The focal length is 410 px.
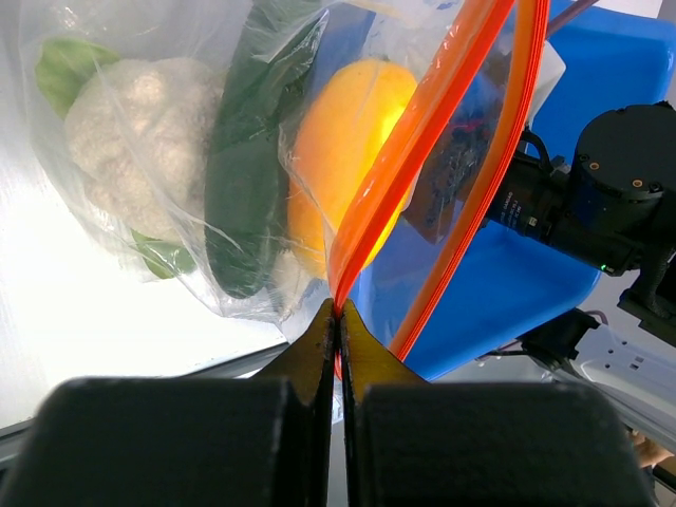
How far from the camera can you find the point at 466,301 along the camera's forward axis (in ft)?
1.384

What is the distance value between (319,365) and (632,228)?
0.241m

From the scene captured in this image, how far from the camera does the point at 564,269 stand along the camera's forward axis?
18.71 inches

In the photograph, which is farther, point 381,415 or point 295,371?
point 295,371

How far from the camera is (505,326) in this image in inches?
15.72

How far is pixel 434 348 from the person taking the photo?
1.184 ft

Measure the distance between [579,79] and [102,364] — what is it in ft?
1.587

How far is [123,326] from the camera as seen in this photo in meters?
0.320

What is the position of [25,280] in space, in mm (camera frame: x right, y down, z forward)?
(-206, 18, 270)

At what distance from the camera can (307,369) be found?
8.5 centimetres

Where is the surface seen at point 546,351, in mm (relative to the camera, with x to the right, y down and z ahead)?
(276, 130, 541)

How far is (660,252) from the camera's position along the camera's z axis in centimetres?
24.0

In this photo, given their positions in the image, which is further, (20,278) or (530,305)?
(530,305)

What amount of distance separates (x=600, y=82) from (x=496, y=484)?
447 mm

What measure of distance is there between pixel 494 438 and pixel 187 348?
1.203 ft

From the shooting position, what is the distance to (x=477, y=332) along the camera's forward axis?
38.7cm

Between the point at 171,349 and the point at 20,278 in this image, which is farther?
the point at 171,349
